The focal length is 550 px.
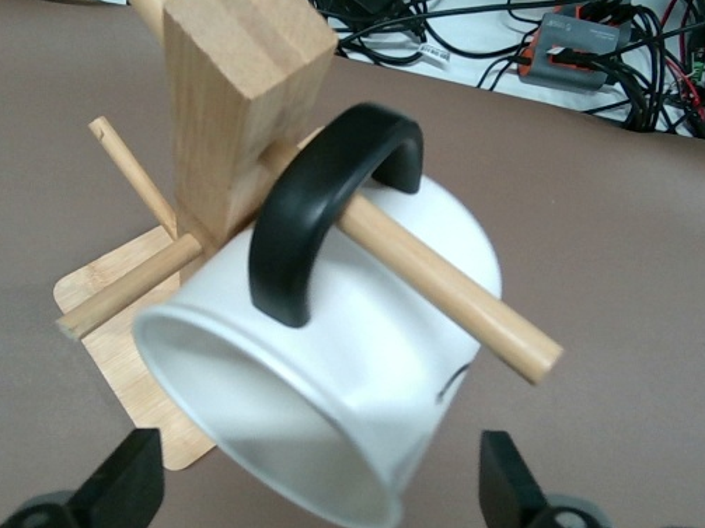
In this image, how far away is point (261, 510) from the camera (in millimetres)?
393

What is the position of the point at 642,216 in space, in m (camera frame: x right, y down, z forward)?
(0.305, -0.050, 0.567)

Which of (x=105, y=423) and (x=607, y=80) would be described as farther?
(x=607, y=80)

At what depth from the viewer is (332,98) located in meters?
0.505

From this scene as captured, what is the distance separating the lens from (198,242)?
19.8 cm

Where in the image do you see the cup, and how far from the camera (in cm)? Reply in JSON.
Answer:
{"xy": [337, 376], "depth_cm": 14.0}

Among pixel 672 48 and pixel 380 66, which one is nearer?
pixel 380 66

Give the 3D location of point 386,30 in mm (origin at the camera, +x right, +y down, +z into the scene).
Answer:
(34, -238, 546)

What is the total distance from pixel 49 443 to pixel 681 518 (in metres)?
0.523

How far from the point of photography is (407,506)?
0.422 metres

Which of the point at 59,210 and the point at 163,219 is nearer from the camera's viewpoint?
the point at 163,219

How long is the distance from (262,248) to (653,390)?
1.667 feet

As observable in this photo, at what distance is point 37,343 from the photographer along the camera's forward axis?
385 mm

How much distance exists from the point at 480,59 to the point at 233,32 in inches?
20.85

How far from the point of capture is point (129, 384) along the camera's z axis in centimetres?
38.6

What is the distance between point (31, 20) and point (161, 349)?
0.401m

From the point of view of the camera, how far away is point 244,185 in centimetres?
14.3

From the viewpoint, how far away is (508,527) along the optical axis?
12.3cm
